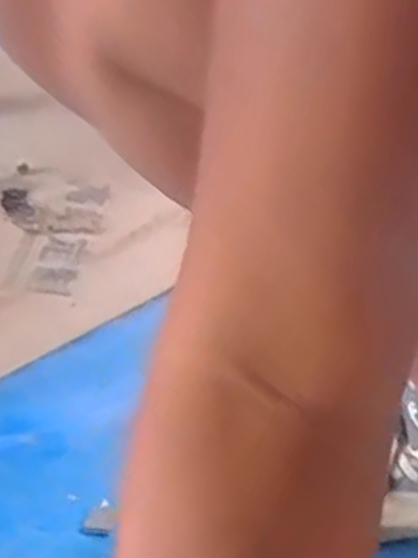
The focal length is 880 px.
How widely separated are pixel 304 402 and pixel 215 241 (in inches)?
2.50

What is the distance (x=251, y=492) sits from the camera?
11.88 inches

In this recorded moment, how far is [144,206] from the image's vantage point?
3.129ft

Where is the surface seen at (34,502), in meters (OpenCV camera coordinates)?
(-0.131, 0.168, 0.648)

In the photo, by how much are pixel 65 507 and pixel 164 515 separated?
0.352m

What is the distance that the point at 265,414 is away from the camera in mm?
303

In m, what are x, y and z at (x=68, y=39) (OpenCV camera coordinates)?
(-0.059, -0.099, 0.396)

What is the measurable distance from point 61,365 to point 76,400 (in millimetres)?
53

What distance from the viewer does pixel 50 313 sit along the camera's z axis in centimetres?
83.0

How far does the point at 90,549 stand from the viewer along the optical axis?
604 mm

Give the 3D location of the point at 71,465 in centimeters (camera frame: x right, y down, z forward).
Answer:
(-10.7, 14.5, 67.6)

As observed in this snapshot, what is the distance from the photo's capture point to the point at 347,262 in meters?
0.287

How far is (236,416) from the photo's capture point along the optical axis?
30.4 cm

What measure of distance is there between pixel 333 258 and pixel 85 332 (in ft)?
1.810

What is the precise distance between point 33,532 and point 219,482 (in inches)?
14.33

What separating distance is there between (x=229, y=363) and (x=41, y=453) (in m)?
0.422

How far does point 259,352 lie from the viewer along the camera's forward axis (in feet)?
1.001

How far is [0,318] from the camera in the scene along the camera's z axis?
0.825 m
